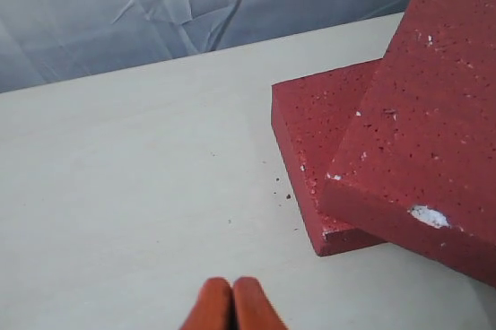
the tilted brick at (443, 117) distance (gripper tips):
18 cm
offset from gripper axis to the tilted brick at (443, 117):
right 11 cm / up 3 cm
